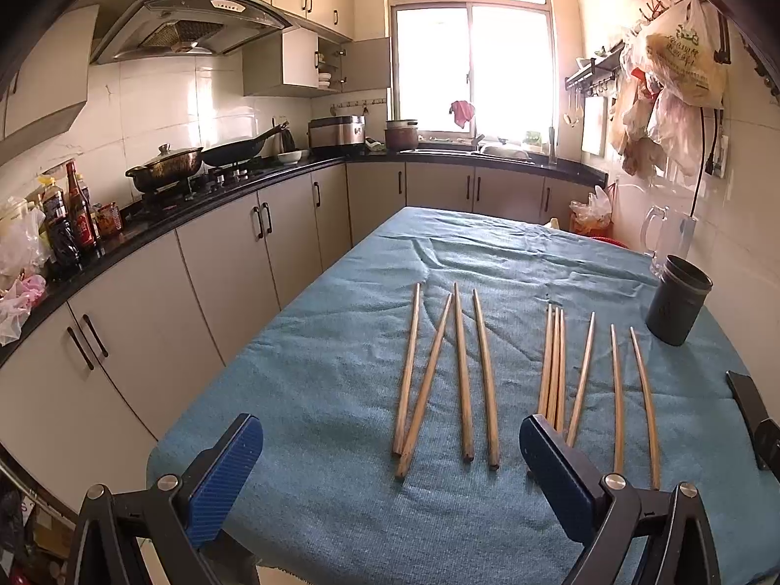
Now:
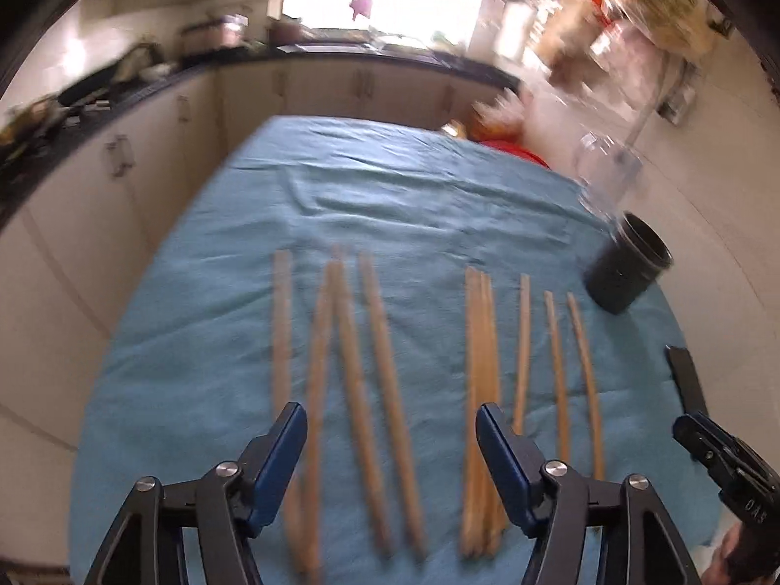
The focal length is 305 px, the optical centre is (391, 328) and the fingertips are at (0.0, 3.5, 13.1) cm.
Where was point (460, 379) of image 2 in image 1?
[537, 365]
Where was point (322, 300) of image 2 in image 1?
[443, 312]
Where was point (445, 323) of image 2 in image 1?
[528, 333]
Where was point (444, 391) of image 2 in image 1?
[524, 369]
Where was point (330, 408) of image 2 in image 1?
[442, 366]
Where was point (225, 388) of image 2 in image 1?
[368, 346]
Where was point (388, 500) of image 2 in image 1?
[475, 425]
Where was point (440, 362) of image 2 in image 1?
[523, 354]
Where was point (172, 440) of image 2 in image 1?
[320, 367]
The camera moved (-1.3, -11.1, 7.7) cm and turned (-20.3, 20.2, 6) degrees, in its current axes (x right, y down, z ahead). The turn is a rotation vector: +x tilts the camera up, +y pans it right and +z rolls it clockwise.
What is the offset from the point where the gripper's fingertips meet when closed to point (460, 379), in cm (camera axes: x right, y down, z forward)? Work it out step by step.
Same point in image 1: (537, 365)
Lens distortion: small
With the camera's turn undone = (537, 365) rotated by (20.3, -20.2, -6) degrees = (418, 247)
Disparity in y = 247 - 379 = -132 px
Pixels from centre = 247 - 328 = -81 px
Depth = (focal length × move down - pixels from centre × move ahead) / disparity = (305 × (-11.1) - (-81) × 7.7) / (-132) = (-3385.5 - (-623.7)) / (-132) = -2761.8 / (-132) = 20.9 cm
Right of the camera ≈ 4.9 cm
Down from the camera ≈ 3.6 cm
Offset = (right, down, depth) - fingertips = (4.9, 3.6, 20.9) - (0.0, 3.5, 13.1) = (4.9, 0.1, 7.8) cm
Between the fingers? no
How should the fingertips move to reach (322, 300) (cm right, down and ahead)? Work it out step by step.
Same point in image 1: (443, 312)
Lens distortion: small
With the camera's turn undone = (443, 312) rotated by (20.3, -20.2, -6) degrees = (325, 195)
Disparity in y = 195 - 300 = -105 px
Pixels from centre = 195 - 328 = -133 px
Depth = (focal length × move down - pixels from centre × move ahead) / disparity = (305 × (-11.1) - (-133) × 7.7) / (-105) = (-3385.5 - (-1024.1)) / (-105) = -2361.4 / (-105) = 22.5 cm
Right of the camera = (x - centre x) × depth / focal length = (322 - 391) × 22.5 / 305 = -5.1 cm
Down from the camera = (y - centre y) × depth / focal length = (300 - 328) × 22.5 / 305 = -2.1 cm
Offset = (right, down, depth) - fingertips = (-5.1, -2.1, 22.5) - (0.0, 3.5, 13.1) = (-5.1, -5.6, 9.4) cm
Between the fingers? no
